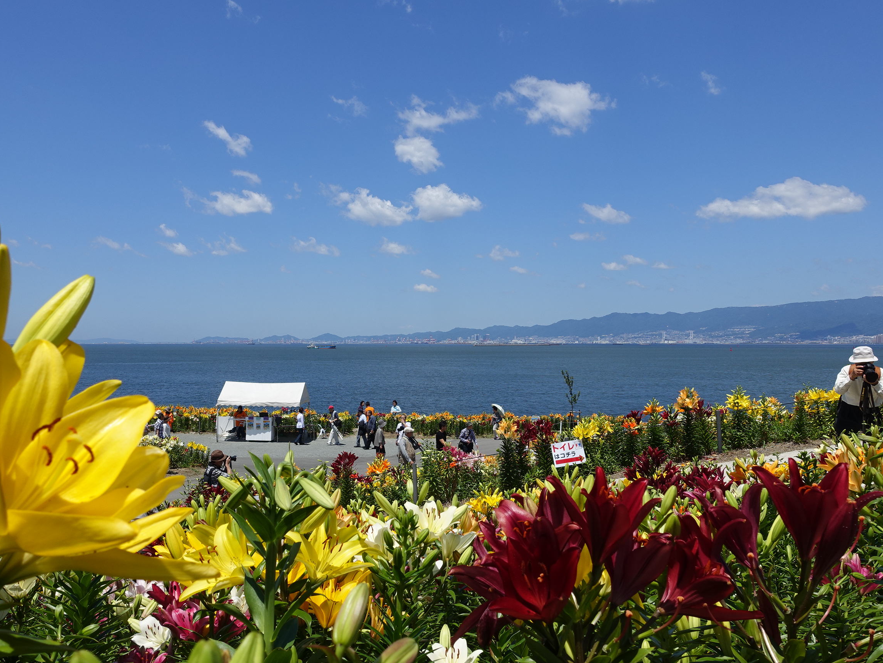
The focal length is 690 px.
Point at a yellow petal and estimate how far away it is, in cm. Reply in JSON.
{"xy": [118, 566], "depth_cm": 34.0}
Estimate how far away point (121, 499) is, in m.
0.36
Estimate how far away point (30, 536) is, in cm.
32.2
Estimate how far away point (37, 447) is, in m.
0.36
